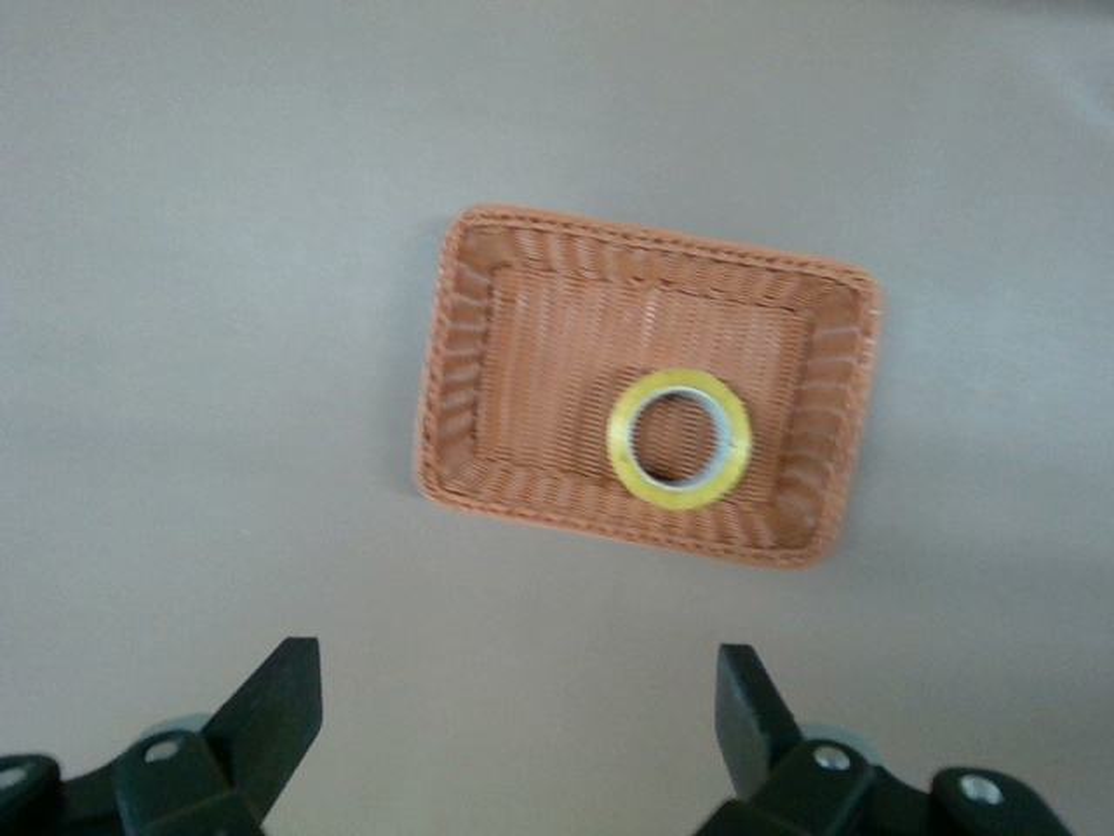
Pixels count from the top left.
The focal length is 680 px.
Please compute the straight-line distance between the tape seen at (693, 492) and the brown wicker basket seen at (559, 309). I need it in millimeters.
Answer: 193 mm.
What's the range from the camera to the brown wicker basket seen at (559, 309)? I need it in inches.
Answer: 23.1 in.
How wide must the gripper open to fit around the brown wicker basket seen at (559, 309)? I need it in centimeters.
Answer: 24.4 cm.
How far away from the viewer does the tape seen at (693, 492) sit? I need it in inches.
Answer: 21.5 in.
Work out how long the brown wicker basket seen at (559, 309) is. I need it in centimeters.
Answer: 34.6 cm.
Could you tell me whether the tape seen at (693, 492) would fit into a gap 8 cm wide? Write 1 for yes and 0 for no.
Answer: 0
